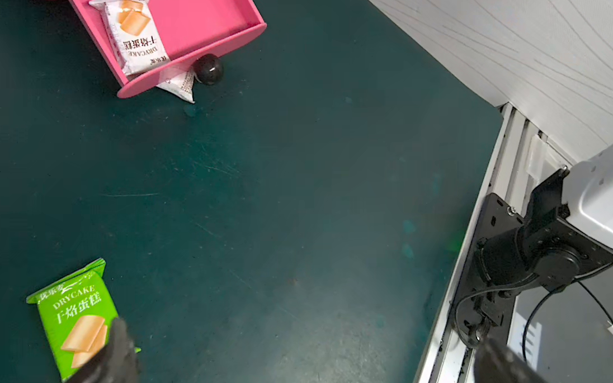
Out of pixel (64,323) and pixel (196,318), the one further from the camera is pixel (196,318).
Pixel (564,177) sits 36.0 cm from the camera.
The camera sees pixel (264,41) at a depth of 46.7 cm.
In the depth comparison of pixel (270,173) and pixel (91,123), the closer one is pixel (91,123).
Taking depth into account, pixel (64,323) and pixel (91,123) are 16.3 cm apart.
By my estimate, pixel (187,124) is 38.3 cm from the camera.
The real-world distance between pixel (270,173) and pixel (196,318) is approximately 14.9 cm.
